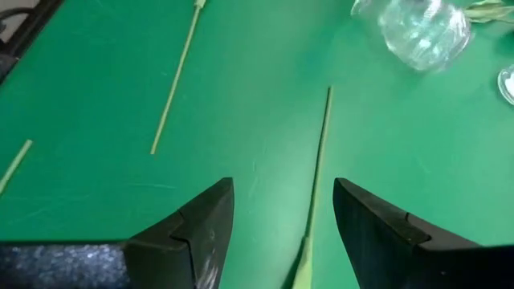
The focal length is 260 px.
Query: How far in the gripper's pointing direction does the bare green stem at column 318, row 181 lie beyond the fingertips? Use a full sentence.
Result: The remaining forward travel before the fingers are even with the bare green stem at column 318, row 181 is 15.2 centimeters.
Query: If the gripper were to line up with the bare green stem at column 318, row 181, would it shift left or right? Use a full sentence.
Result: The lateral correction needed for the bare green stem at column 318, row 181 is to the right.
